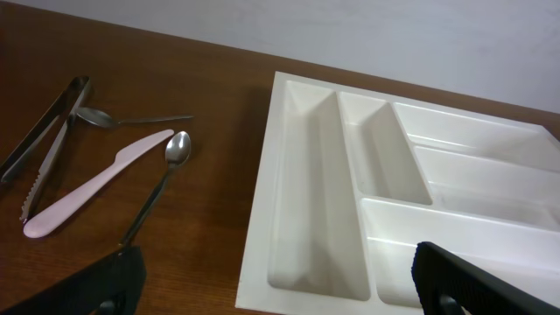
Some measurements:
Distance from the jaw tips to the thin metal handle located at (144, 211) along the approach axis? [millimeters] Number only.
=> 142
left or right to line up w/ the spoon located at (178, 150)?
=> left
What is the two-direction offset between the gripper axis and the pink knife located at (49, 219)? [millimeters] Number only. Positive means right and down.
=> [-190, 75]
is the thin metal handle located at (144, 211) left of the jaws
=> yes
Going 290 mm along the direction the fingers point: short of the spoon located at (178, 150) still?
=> no
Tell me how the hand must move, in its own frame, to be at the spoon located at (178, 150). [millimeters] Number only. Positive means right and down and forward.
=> [-111, 55, 209]
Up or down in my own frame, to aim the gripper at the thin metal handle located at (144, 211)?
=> down
